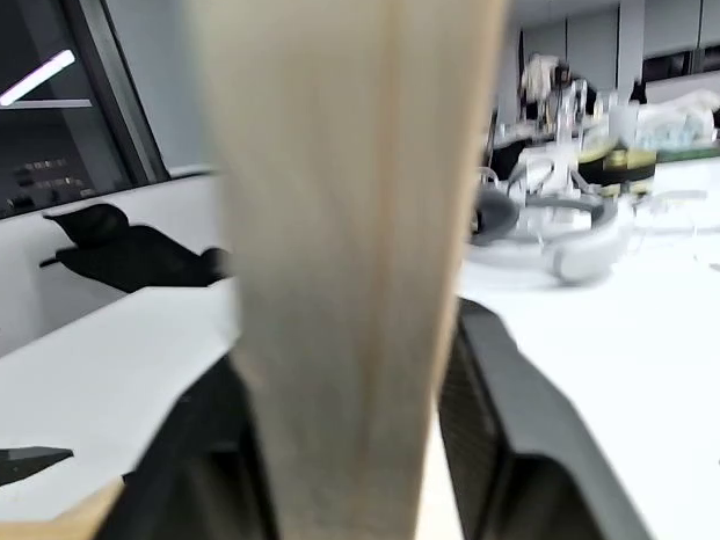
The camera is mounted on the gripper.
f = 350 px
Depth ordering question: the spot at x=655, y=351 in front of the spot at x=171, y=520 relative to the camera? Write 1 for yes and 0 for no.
0
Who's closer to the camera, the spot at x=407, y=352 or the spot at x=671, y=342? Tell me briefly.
The spot at x=407, y=352, I think.
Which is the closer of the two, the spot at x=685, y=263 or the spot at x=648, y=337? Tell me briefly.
It looks like the spot at x=648, y=337 is nearer.
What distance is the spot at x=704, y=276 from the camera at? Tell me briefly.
Depth: 397 mm.
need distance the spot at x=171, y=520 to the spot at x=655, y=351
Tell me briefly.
My estimate is 378 mm.
